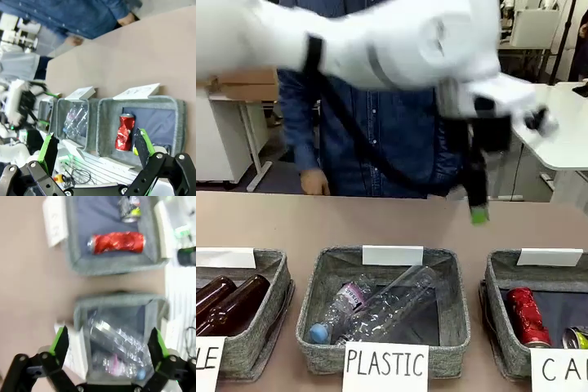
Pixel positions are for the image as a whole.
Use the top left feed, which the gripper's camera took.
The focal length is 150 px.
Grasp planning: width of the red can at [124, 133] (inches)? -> 2.0 in
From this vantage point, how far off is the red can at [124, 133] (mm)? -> 499 mm
